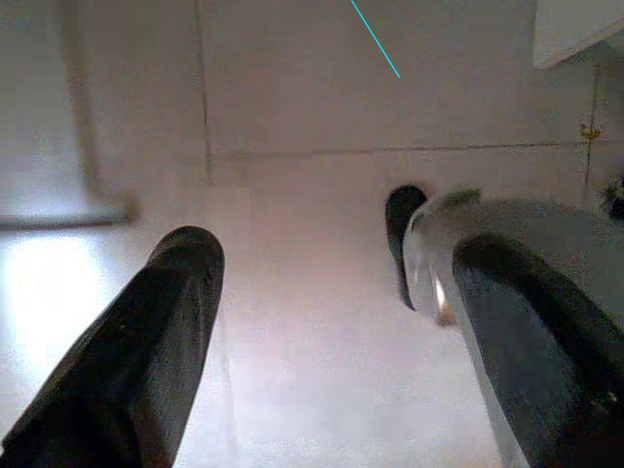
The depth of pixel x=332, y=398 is 66.3 centimeters.
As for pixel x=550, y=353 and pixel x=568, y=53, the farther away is pixel x=568, y=53.
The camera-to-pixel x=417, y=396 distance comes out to 65.7 centimeters.
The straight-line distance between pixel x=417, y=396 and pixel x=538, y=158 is 42.3 centimeters.
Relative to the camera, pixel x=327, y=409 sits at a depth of 66.7 centimeters.
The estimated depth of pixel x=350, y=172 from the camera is 60.4 centimeters.
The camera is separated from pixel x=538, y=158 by 59.9 centimeters.
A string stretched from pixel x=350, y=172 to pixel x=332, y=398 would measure 37.4 centimeters.
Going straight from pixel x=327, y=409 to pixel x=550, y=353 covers 66.2 centimeters.
